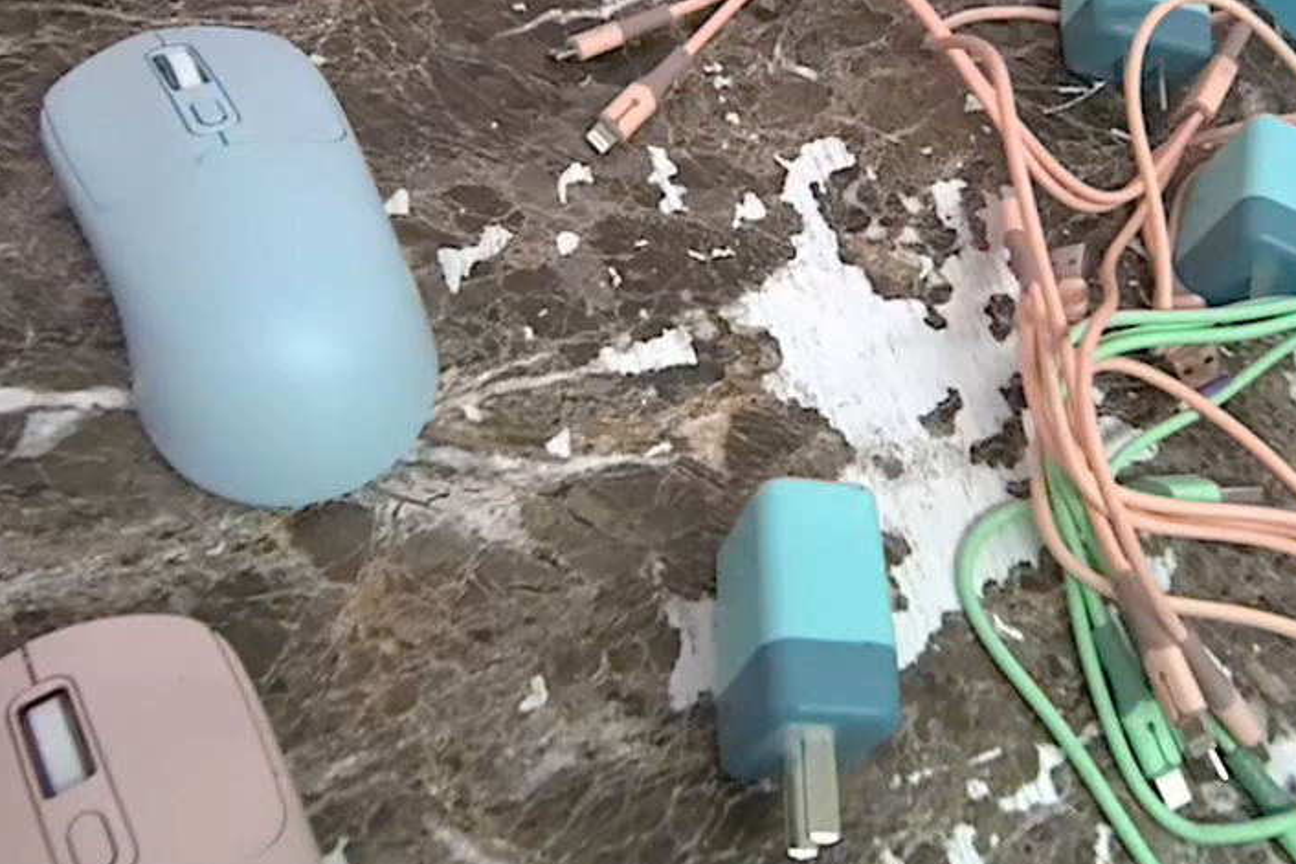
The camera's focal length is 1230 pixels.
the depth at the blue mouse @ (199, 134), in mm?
253 millimeters
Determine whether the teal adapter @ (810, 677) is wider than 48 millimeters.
No
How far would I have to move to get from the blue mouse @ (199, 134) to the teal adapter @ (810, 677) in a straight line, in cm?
15.9 centimeters
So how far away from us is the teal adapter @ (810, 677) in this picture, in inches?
8.9 inches
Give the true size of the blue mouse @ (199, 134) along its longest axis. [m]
0.106 meters
